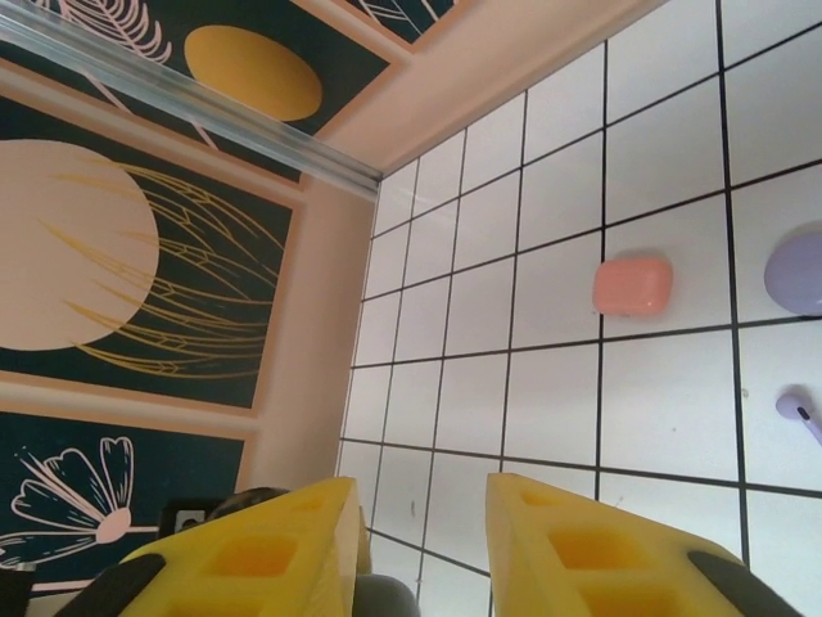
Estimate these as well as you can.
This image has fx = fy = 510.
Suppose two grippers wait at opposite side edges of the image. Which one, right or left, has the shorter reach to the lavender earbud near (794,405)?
right
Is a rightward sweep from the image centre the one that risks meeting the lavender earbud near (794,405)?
yes
